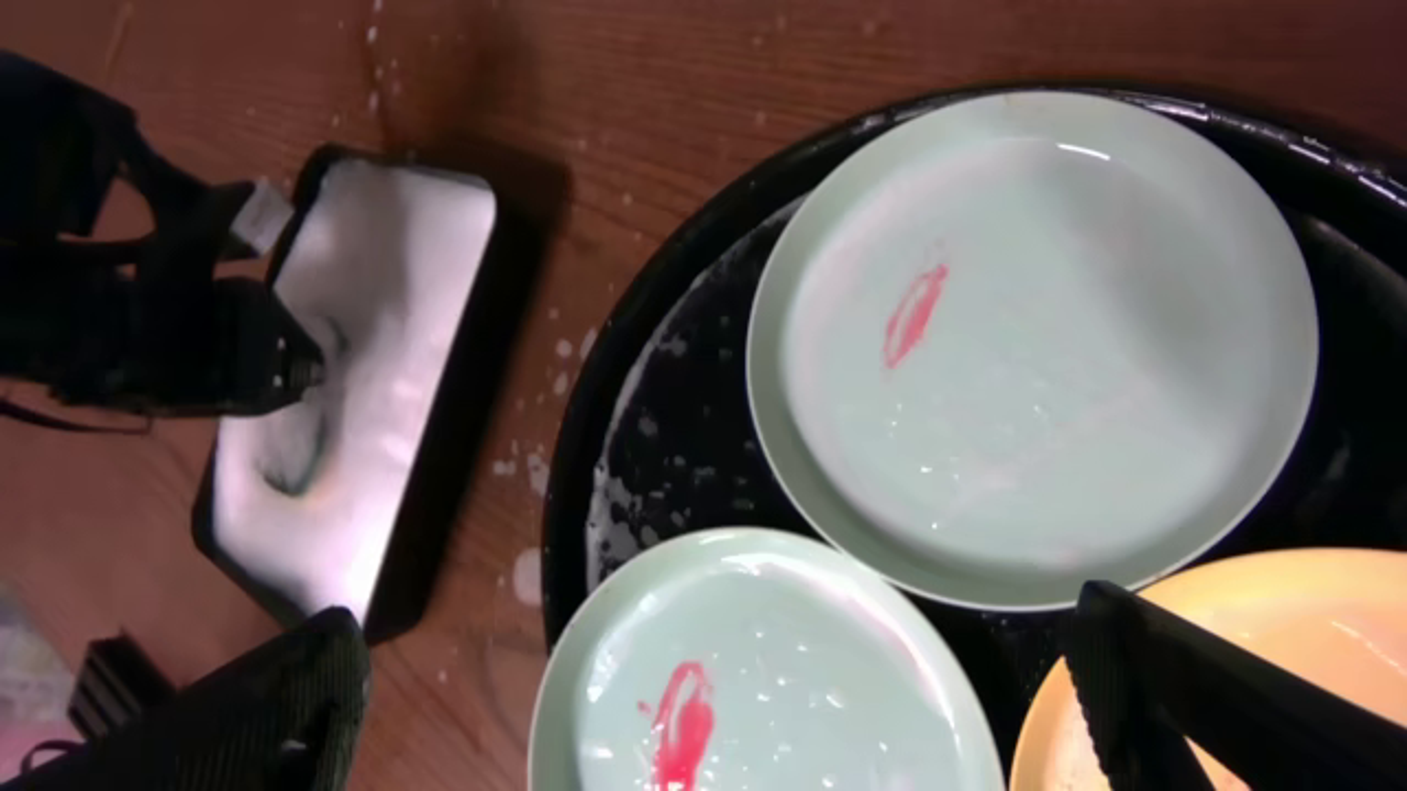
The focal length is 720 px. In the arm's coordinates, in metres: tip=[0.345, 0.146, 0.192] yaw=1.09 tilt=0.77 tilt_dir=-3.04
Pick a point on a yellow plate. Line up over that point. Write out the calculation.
Yellow plate: at (1298, 605)
Where the gripper would land: (945, 579)
Offset right in the image ≈ 0.100 m
Offset up in the image ≈ -0.004 m
Image right, in the arm's axes = (cos(yaw), sin(yaw)) = (cos(1.09), sin(1.09)) = (0.462, 0.887)
Image up, in the arm's axes = (-sin(yaw), cos(yaw)) = (-0.887, 0.462)
Move = offset right * image right + offset up * image up = 0.100 * (0.462, 0.887) + (-0.004) * (-0.887, 0.462) = (0.050, 0.087) m
New position = tip + move = (0.345, 0.146) + (0.050, 0.087) = (0.395, 0.233) m
Distance to move = sqrt(0.050^2 + 0.087^2) = 0.100 m
Lined up to begin with (within 0.02 m)? 0.100 >= 0.02, so no
